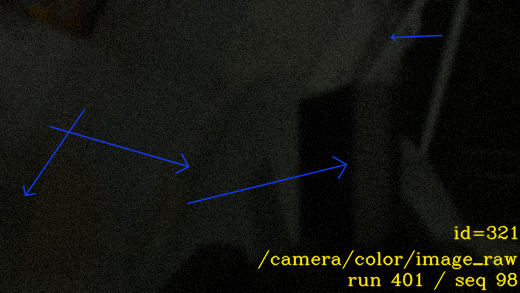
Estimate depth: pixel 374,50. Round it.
51 centimetres
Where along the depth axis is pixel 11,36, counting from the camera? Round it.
40 centimetres
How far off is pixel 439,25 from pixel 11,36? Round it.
36 centimetres
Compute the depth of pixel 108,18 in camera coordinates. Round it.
41 centimetres
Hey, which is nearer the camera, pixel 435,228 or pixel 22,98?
pixel 435,228
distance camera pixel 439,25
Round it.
46 centimetres
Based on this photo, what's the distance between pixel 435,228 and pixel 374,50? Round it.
23 centimetres
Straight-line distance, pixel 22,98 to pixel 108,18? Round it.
9 centimetres
